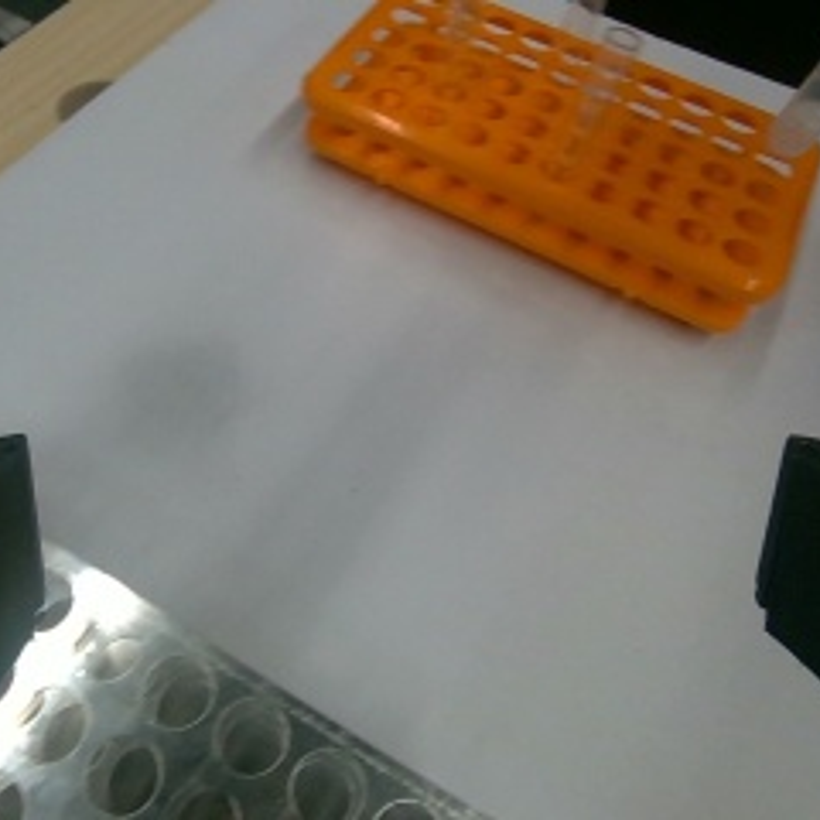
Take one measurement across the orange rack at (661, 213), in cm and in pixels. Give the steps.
True size ≈ 23.9 cm
Edge pixels: (337, 45), (793, 247)
Apparent size = √((793 - 337)² + (247 - 45)²) = 499 px
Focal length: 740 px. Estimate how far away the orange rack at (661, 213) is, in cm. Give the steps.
Depth = focal length × true size / apparent size = 740 × 23.9 / 499 = 35.4 cm
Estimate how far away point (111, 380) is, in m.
0.328
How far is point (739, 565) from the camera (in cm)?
30.7
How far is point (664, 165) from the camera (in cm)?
35.4
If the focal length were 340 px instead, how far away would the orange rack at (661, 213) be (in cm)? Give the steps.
Depth = focal length × true size / apparent size = 340 × 23.9 / 499 = 16.3 cm
